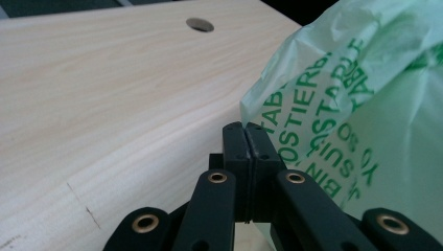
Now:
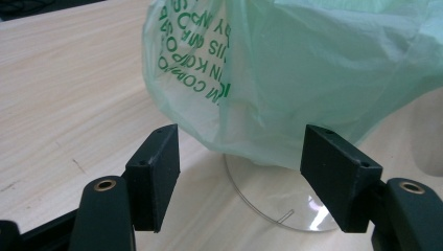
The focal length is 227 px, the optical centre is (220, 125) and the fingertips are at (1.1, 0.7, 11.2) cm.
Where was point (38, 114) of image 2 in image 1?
[46, 143]
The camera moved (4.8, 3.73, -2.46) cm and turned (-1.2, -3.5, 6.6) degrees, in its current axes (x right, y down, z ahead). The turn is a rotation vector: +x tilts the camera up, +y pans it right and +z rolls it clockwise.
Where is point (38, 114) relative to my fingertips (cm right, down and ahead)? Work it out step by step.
Match in image 1: (46, 143)
Lens distortion: small
Without the rotation = (46, 143) rotated by (1.2, 3.5, -6.6) degrees = (70, 156)
Disparity in y = 156 - 114 = 42 px
Pixels from centre = 156 - 125 = 31 px
Depth = (focal length · move down - pixels from centre · move ahead) / disparity = (227 · 3.73 - 31 · (-2.46)) / 42 = (846.71 - (-76.26)) / 42 = 922.97 / 42 = 22.0 cm
Right of the camera ≈ -17.9 cm
Down from the camera ≈ -1.0 cm
From the fingertips = (right, down, depth) - fingertips = (-17.9, -1.0, 22.0) - (1.1, 0.7, 11.2) = (-19.0, -1.7, 10.8) cm
Would the fingertips close on that exact spot? no
